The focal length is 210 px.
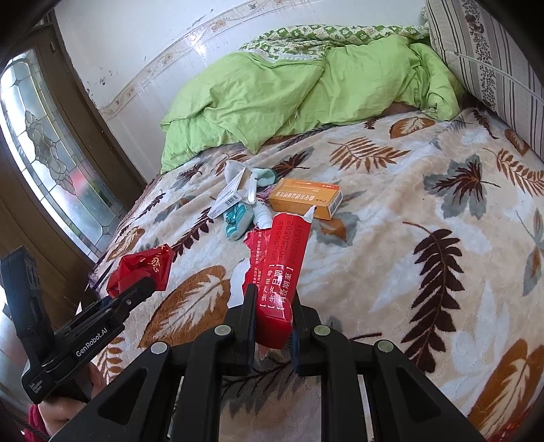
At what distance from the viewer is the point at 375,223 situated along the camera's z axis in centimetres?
22.0

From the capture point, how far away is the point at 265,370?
0.509 feet

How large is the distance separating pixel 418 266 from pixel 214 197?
0.384 meters

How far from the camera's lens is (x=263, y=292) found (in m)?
0.096

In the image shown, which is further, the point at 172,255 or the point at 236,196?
the point at 236,196

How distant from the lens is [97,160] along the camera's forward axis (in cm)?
78.2

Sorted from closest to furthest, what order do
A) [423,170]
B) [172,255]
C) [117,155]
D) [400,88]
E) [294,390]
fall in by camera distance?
[294,390]
[172,255]
[423,170]
[400,88]
[117,155]

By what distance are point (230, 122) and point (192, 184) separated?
0.682ft

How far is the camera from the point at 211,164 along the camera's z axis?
23.52 inches

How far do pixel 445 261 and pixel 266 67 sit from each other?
0.650 meters

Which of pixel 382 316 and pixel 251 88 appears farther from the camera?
pixel 251 88

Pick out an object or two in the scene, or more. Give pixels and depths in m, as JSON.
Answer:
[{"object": "torn red packet", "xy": [279, 269], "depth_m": 0.100}, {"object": "plush leaf-patterned blanket", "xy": [408, 258], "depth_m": 0.175}, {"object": "crumpled red wrapper", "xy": [143, 265], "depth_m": 0.191}, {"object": "orange box", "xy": [306, 199], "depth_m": 0.272}]

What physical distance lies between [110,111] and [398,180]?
1.413m

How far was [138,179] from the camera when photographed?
1.043 meters

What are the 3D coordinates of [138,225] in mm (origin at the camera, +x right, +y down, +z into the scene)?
(-372, -25, 514)

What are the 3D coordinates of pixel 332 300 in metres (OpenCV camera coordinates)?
(0.059, 0.061, 0.181)

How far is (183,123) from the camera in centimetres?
61.3

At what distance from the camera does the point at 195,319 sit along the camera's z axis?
224mm
